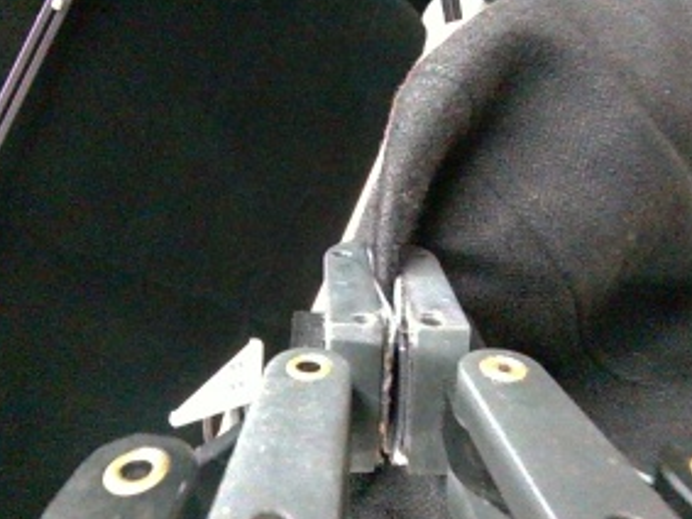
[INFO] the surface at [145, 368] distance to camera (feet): 4.2
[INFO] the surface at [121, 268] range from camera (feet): 3.9
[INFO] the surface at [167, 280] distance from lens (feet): 4.1
